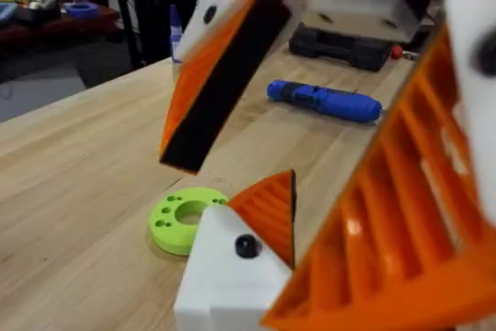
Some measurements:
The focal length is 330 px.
**Question:** how wide the screwdriver near (326, 99) is? (Unit: mm) Answer in a sentence.
**Answer:** To grasp the screwdriver near (326, 99), the gripper must open about 47 mm.

**Question:** What size is the screwdriver near (326, 99) along its longest edge? (Unit: mm) Answer in a sentence.
**Answer:** Based on the photo, the length of the screwdriver near (326, 99) is estimated at 205 mm.

**Question:** How far is the black case near (343, 45) away from the holder near (168, 233)? (Unit: mm) Answer in a sentence.
**Answer:** distance from the black case near (343, 45) to the holder near (168, 233) is roughly 618 mm

